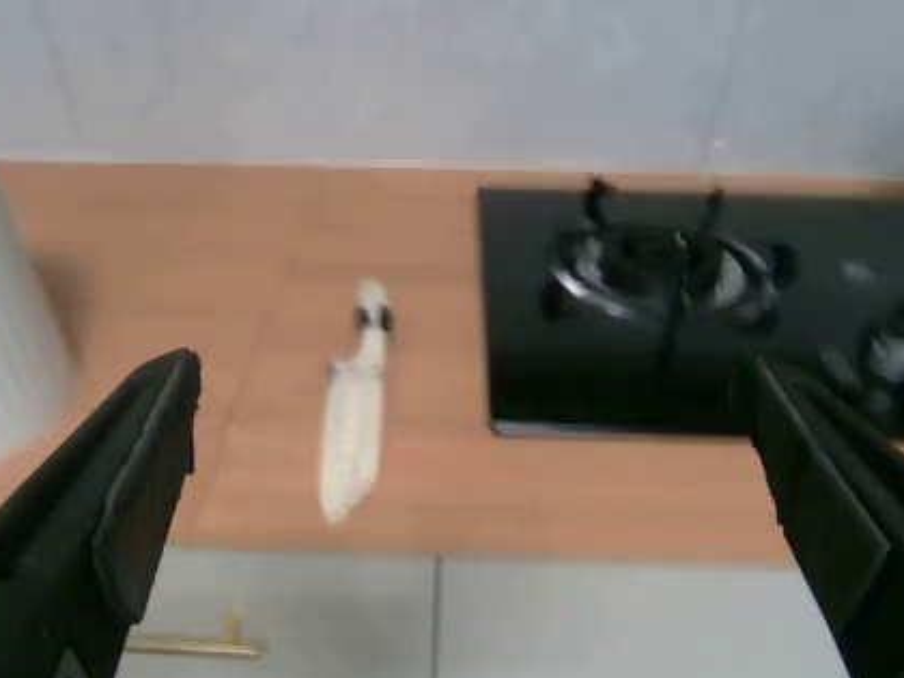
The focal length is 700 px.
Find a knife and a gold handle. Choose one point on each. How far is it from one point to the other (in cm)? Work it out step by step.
Knife: at (351, 427), depth ≈ 48.6 cm
Gold handle: at (233, 646), depth ≈ 52.2 cm
Difference across the image ≈ 19.0 cm
Depth difference = 52.2 − 48.6 = 3.6 cm
Distance = √(difference across the image² + depth difference²) = √(19.0² + 3.6²) = 19.3 cm
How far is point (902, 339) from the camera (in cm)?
52.7
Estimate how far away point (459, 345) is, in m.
0.58
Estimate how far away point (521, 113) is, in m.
0.83
